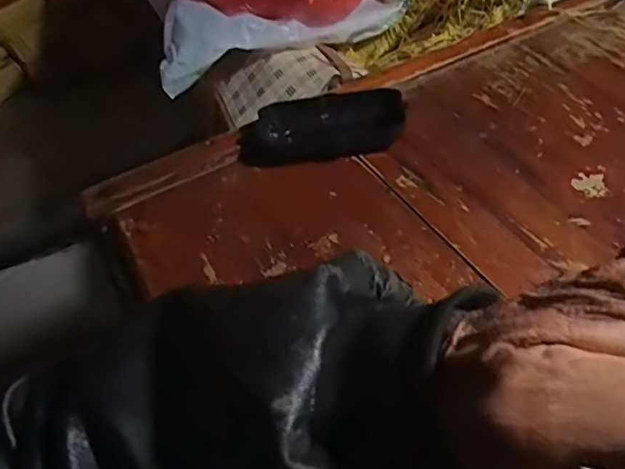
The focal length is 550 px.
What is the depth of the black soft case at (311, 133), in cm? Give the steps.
Edge pixels: (238, 138), (406, 117)
Actual size ≈ 13.1 cm
Size in pixels = √((406 − 238)² + (138 − 117)²) = 169 px
Distance from the camera = focal length × actual size ÷ size in pixels = 550 × 13.1 ÷ 169 = 42.6 cm
